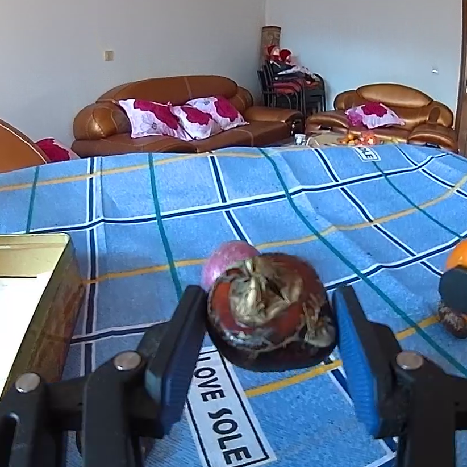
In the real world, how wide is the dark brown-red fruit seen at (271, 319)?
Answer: 3.9 cm
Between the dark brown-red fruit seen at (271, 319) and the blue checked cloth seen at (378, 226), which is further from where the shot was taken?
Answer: the blue checked cloth
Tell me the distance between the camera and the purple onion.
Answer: 25.3 cm
